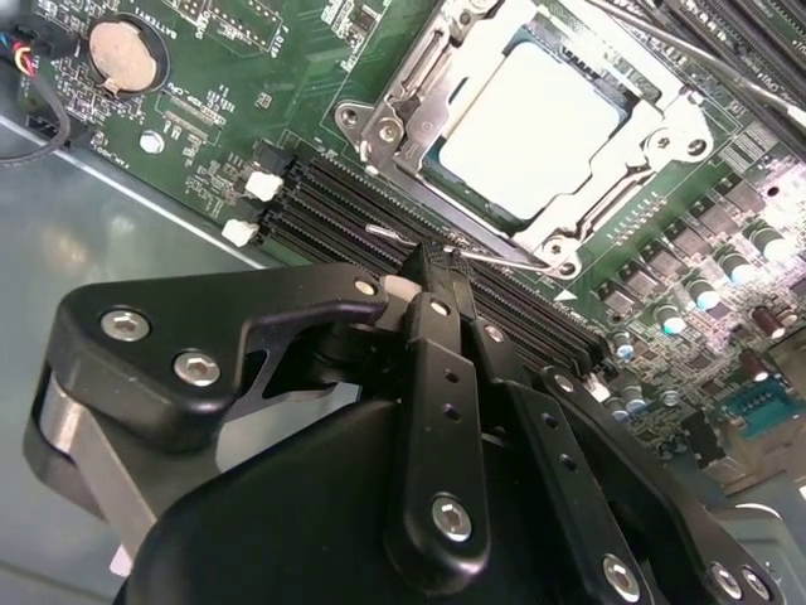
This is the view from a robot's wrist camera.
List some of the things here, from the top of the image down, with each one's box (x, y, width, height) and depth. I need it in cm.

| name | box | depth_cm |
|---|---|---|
| green computer motherboard | [37, 0, 769, 447] | 17.9 |
| silver screw | [139, 130, 26, 25] | 16.8 |
| cylindrical capacitor | [749, 226, 44, 36] | 16.2 |
| cylindrical capacitor | [719, 252, 37, 33] | 16.9 |
| cylindrical capacitor | [688, 279, 32, 32] | 17.5 |
| silver screw | [355, 280, 22, 16] | 11.1 |
| cylindrical capacitor | [655, 304, 31, 31] | 18.3 |
| cylindrical capacitor | [751, 306, 35, 33] | 18.3 |
| silver screw | [101, 310, 49, 32] | 6.9 |
| cylindrical capacitor | [612, 331, 23, 31] | 19.5 |
| cylindrical capacitor | [739, 349, 30, 33] | 19.3 |
| silver screw | [174, 352, 46, 35] | 6.9 |
| cylindrical capacitor | [604, 397, 26, 24] | 21.6 |
| silver screw | [432, 497, 40, 45] | 6.2 |
| silver screw | [602, 555, 39, 47] | 6.5 |
| silver screw | [710, 562, 33, 38] | 7.7 |
| silver screw | [742, 567, 30, 34] | 8.0 |

